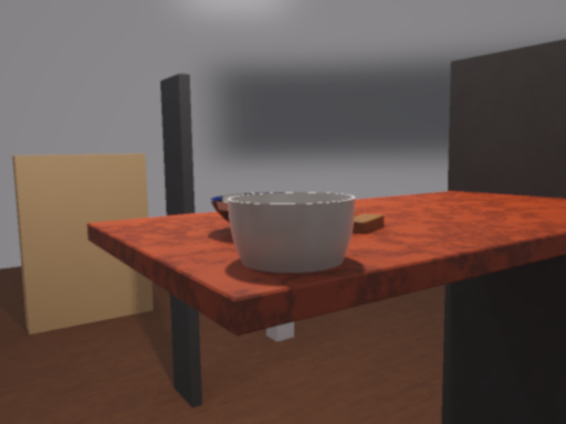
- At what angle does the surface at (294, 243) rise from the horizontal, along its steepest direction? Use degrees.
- 79 degrees.
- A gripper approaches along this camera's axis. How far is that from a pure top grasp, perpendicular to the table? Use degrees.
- 83 degrees.
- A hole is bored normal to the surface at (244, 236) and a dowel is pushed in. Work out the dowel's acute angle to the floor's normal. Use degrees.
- 80 degrees.
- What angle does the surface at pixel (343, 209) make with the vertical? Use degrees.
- 1 degree.
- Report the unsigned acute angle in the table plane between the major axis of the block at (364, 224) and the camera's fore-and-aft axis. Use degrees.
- 30 degrees.
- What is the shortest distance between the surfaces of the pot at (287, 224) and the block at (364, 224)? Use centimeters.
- 11.8 cm.
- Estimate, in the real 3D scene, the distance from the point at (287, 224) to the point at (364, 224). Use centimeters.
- 23.5 cm.
